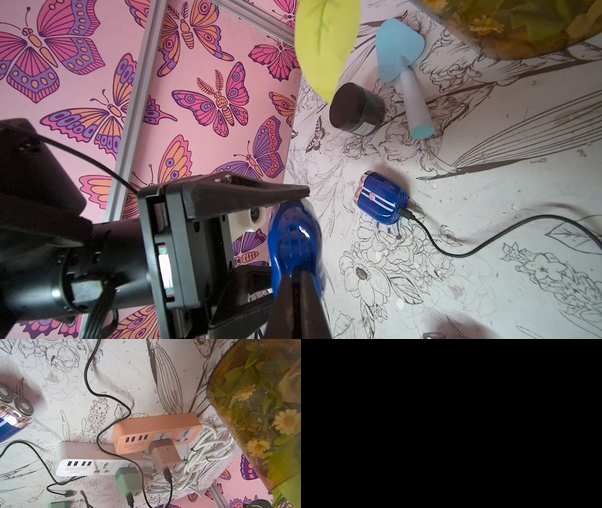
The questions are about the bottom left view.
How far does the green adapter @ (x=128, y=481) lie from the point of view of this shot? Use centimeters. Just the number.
32.4
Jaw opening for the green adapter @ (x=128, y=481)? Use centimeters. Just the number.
4.5
